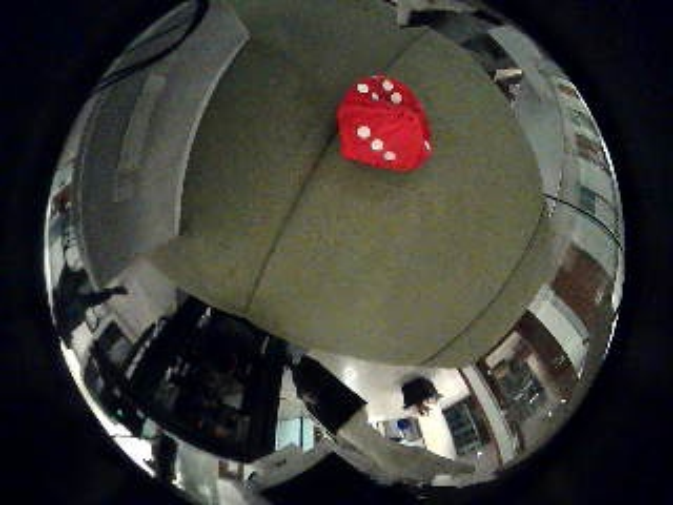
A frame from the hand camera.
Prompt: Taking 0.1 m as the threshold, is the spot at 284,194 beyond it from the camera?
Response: Yes

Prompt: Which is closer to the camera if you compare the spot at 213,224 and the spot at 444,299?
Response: The spot at 213,224, it seems.

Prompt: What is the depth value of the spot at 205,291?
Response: 0.260 m.

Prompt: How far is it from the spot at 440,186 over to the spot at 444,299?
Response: The distance is about 0.235 m.

